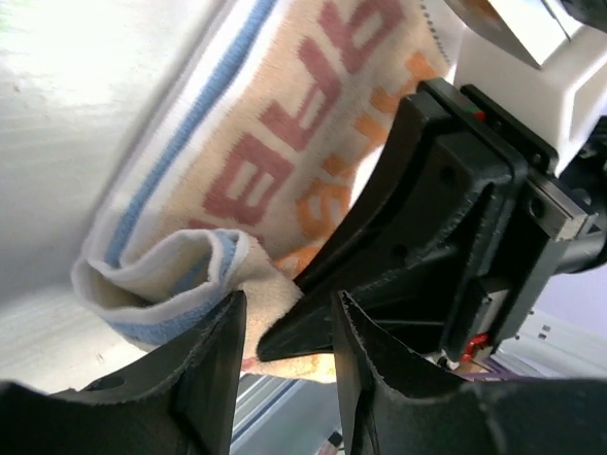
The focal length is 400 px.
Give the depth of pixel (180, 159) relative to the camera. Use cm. About 13.8 centimetres
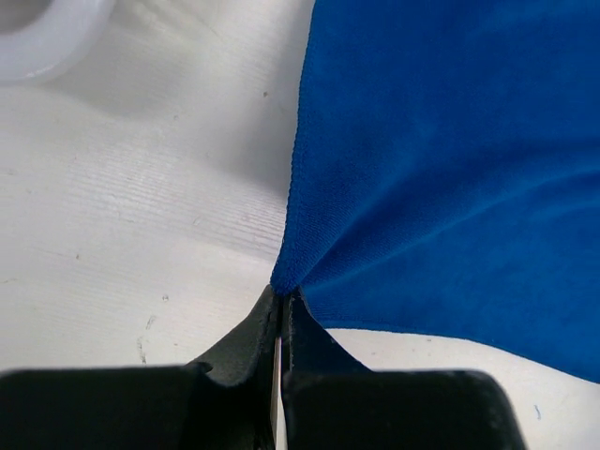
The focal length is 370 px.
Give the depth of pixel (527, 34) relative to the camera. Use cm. About 21.0 centimetres
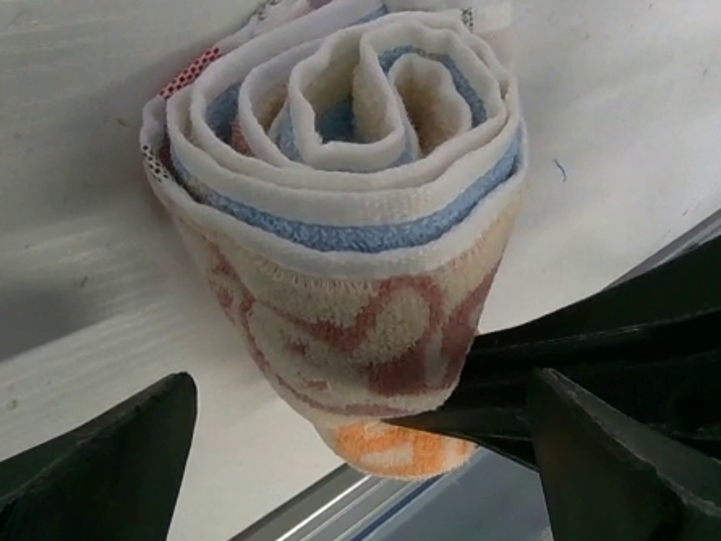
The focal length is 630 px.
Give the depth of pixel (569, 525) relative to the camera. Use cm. About 11.4 centimetres
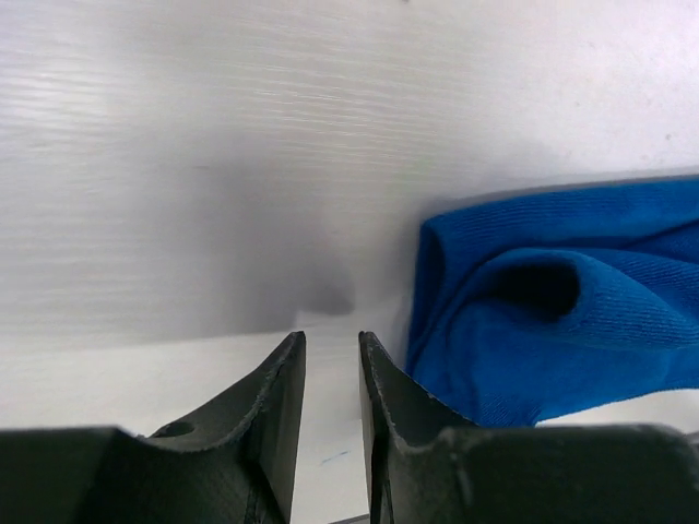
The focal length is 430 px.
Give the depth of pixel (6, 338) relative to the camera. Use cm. About 12.2 centimetres
